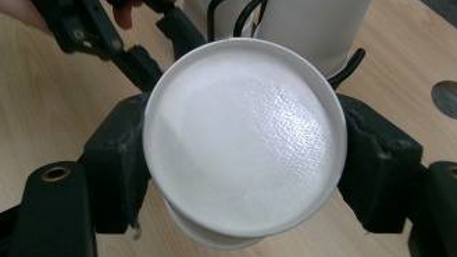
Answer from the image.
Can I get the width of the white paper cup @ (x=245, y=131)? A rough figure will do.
5 cm
